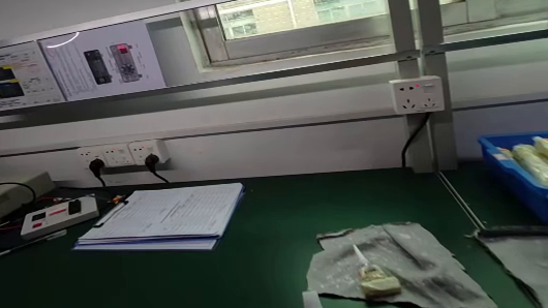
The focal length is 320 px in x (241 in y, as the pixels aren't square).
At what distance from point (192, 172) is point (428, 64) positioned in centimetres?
69.1

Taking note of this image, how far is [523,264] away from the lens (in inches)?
18.93

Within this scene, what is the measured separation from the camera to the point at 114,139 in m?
0.911

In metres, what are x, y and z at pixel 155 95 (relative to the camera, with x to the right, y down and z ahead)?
(-0.296, -0.191, 0.778)

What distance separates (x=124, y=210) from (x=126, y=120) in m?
0.304

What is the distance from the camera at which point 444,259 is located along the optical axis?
19.53 inches

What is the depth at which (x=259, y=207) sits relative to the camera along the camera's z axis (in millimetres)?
1116

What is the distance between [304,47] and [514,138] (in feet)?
1.669

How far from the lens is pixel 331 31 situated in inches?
30.41

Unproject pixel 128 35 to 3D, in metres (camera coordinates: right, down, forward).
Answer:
(-0.330, -0.350, 0.666)

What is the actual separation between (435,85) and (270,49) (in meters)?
0.409

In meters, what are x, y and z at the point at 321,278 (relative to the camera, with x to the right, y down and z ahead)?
(0.065, 0.226, 0.519)

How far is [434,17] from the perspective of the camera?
1.844 feet

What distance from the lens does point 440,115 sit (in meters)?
0.664

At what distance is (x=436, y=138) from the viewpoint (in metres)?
0.719

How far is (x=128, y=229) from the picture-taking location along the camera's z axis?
0.720 metres
